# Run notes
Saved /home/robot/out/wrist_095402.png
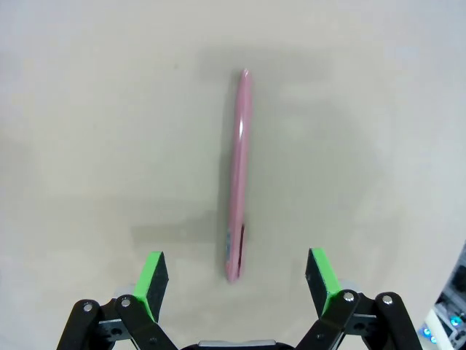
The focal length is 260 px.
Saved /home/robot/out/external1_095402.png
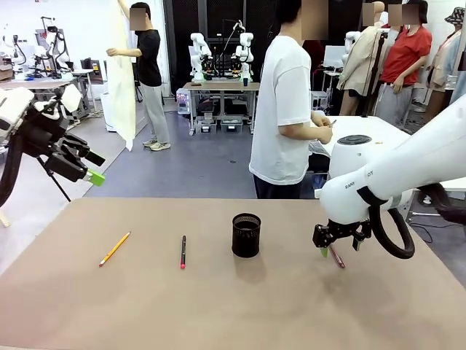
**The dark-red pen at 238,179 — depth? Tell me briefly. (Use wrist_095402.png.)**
Looks like 16.3 cm.

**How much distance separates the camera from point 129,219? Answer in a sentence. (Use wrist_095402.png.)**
It's about 16.7 cm away.

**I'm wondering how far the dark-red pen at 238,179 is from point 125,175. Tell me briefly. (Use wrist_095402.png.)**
Roughly 7.1 cm.

